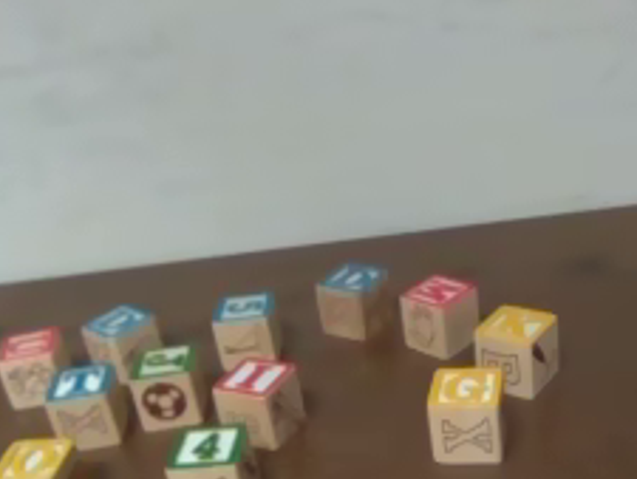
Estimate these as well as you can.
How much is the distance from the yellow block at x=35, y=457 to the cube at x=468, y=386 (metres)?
~0.189 m.
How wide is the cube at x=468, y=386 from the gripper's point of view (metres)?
~0.030 m.
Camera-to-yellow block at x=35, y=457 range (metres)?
~0.395 m.
